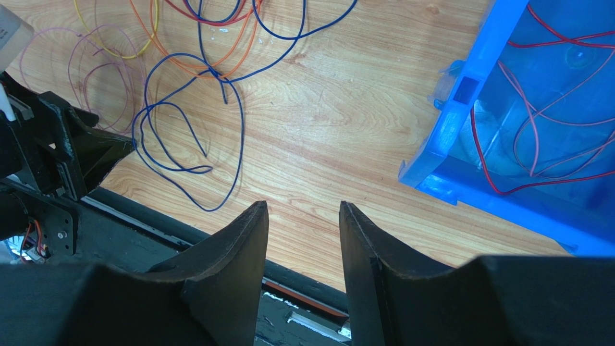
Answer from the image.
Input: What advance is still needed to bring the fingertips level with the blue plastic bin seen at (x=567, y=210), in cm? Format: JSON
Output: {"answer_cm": 3.1}
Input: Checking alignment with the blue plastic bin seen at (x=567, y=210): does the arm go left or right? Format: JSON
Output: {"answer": "right"}
